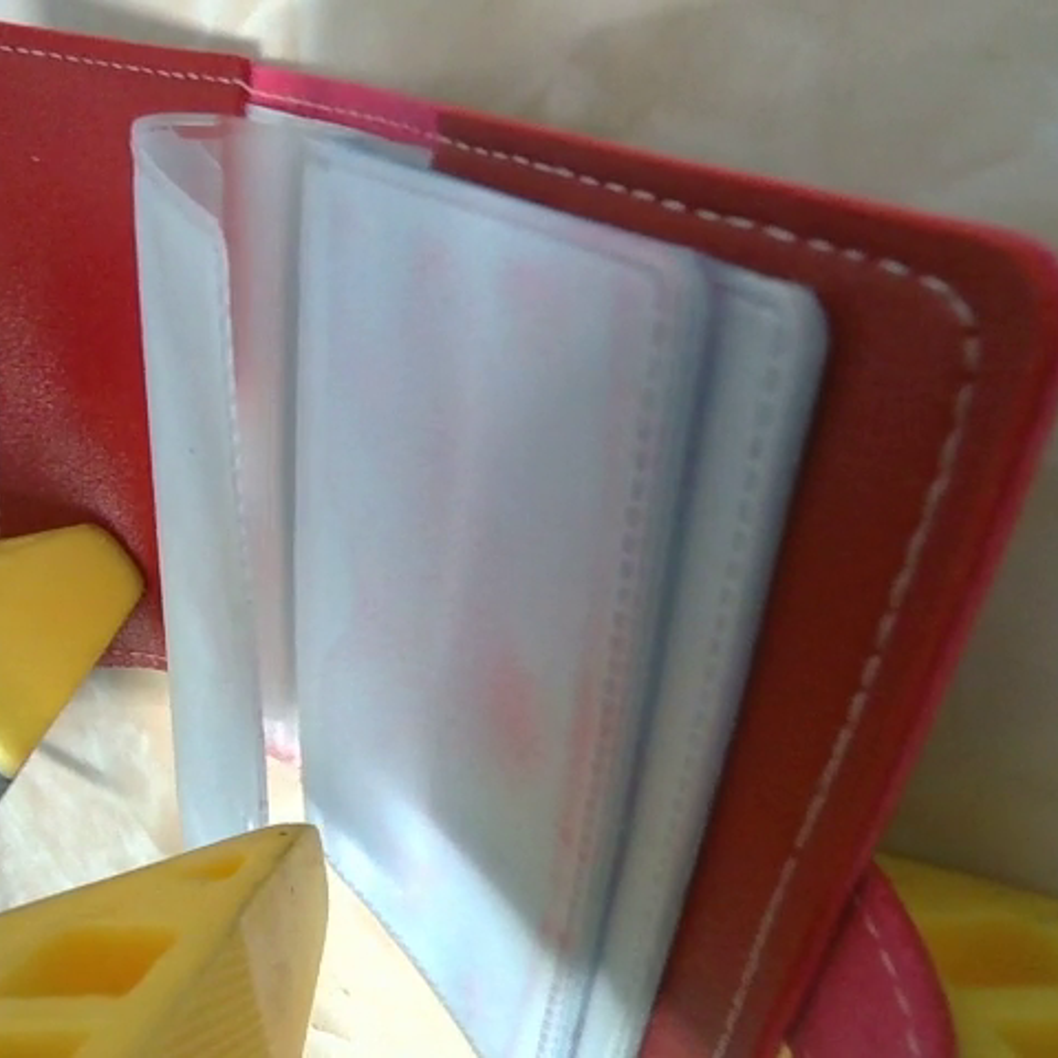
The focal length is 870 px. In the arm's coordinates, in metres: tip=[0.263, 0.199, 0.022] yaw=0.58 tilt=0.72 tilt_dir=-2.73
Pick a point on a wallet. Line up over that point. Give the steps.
Wallet: pixel (155, 192)
Where the gripper would land: (541, 866)
Gap right in the picture ≈ -0.062 m
Gap up in the picture ≈ 0.070 m
Picture right, in the arm's axes = (cos(yaw), sin(yaw)) = (cos(0.58), sin(0.58)) = (0.836, 0.548)
Picture up, in the arm's axes = (-sin(yaw), cos(yaw)) = (-0.548, 0.836)
Move = gap right × picture right + gap up × picture up = -0.062 × (0.836, 0.548) + 0.070 × (-0.548, 0.836) = (-0.090, 0.025) m
New position = tip + move = (0.263, 0.199) + (-0.090, 0.025) = (0.173, 0.224) m
Distance to move = √((-0.090)² + 0.025²) = 0.093 m
Lined up before the move (within 0.02 m)? 0.093 ≥ 0.02, so no
